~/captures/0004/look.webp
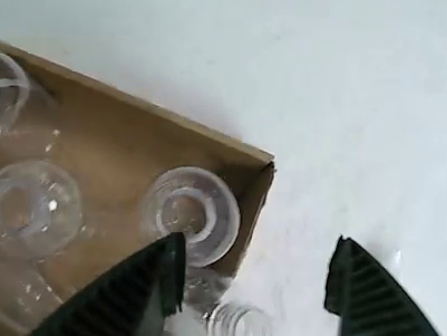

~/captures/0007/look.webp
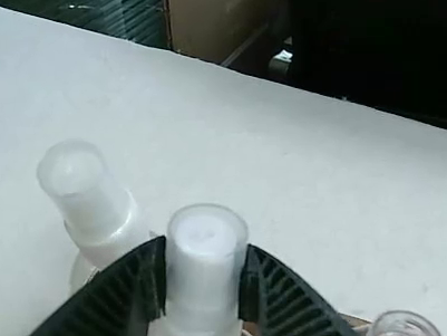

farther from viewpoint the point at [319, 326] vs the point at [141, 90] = point at [141, 90]
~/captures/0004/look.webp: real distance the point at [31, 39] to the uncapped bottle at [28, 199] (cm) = 10
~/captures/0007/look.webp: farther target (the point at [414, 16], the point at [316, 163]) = point at [414, 16]
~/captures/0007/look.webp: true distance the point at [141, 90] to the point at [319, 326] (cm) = 41
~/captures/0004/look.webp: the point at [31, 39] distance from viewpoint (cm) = 31
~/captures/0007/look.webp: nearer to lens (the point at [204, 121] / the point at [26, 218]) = point at [26, 218]
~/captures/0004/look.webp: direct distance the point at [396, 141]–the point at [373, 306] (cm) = 24
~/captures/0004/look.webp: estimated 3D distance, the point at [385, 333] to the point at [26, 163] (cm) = 24
